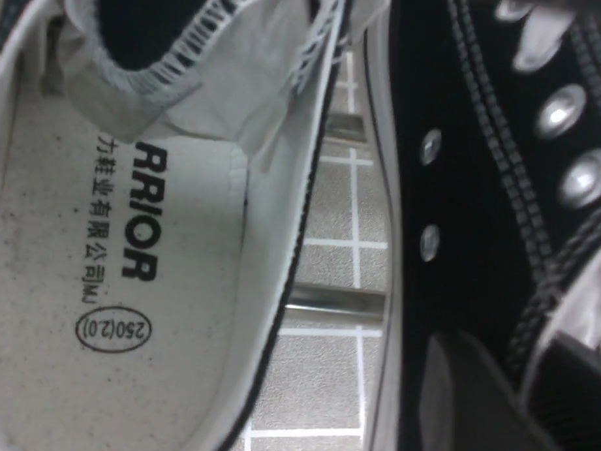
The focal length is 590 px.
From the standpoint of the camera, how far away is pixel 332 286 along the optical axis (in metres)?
0.259

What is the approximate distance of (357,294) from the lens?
26.2 cm

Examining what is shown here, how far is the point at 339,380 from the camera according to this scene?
0.249 meters

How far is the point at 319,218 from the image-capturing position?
0.875 ft

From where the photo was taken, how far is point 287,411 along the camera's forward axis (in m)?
0.239

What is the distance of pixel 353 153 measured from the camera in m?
0.280

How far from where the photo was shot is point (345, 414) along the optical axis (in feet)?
0.806

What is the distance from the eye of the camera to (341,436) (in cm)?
24.3

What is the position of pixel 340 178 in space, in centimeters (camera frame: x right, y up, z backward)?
(1.8, 2.2, -27.5)

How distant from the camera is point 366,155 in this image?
0.926 feet
